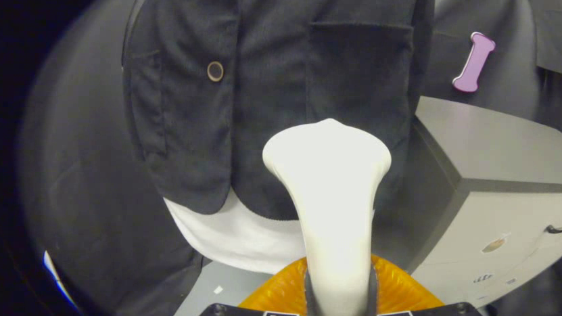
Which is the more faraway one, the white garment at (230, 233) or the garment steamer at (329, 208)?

the white garment

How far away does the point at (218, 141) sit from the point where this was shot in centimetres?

approximately 21.0 cm

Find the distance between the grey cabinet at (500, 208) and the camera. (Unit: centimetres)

approximately 10.8 cm

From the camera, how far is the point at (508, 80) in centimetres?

approximately 45.6 cm

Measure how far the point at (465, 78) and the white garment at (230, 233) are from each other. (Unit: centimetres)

approximately 95.5 cm

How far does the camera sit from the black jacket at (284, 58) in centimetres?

approximately 16.3 cm

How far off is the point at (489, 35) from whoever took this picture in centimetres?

approximately 40.4 cm

